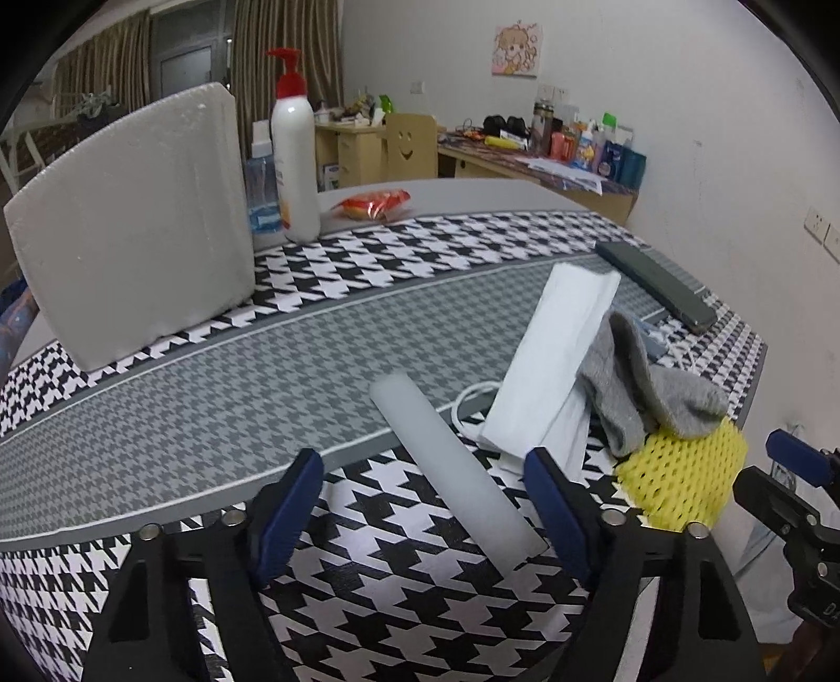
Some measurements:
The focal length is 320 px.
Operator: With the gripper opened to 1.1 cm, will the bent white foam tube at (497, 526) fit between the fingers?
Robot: no
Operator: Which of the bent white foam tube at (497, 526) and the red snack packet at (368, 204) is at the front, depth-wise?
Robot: The bent white foam tube is closer.
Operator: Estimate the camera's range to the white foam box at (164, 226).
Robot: 14 cm.
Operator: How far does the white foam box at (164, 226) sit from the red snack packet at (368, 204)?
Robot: Looks like 23 cm.
